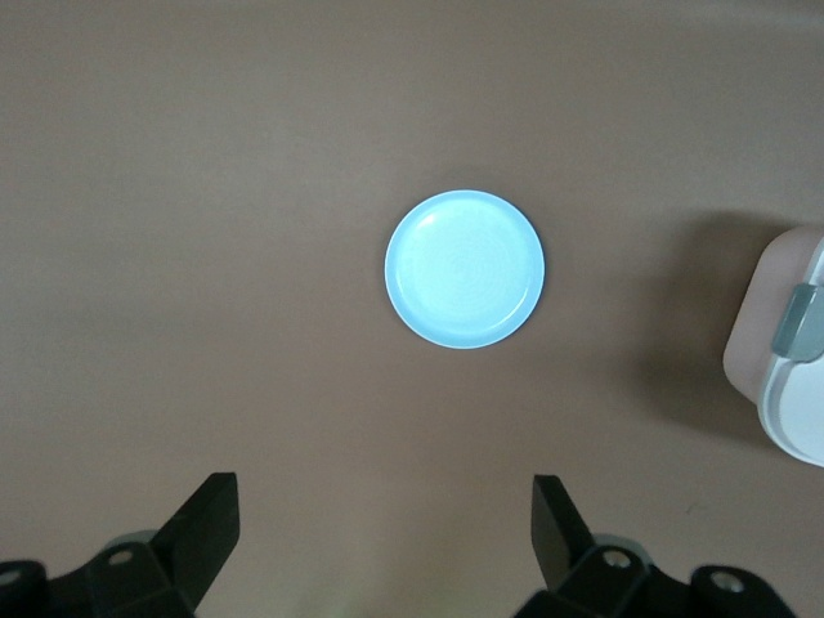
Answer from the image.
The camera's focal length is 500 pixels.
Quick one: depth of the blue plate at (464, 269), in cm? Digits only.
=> 59.8
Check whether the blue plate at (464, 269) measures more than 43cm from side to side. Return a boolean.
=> False
